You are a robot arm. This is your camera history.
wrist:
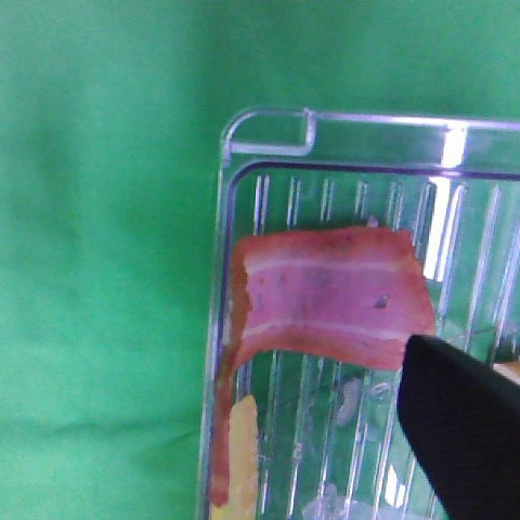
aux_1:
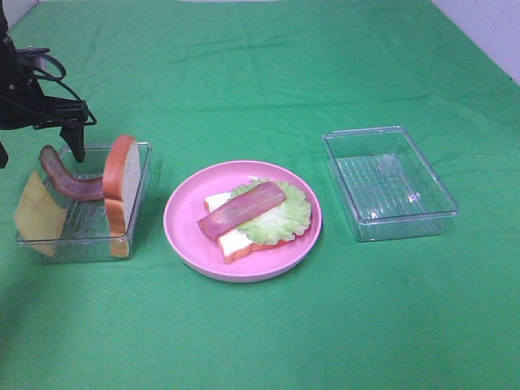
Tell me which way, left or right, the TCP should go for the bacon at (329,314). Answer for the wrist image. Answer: Right!
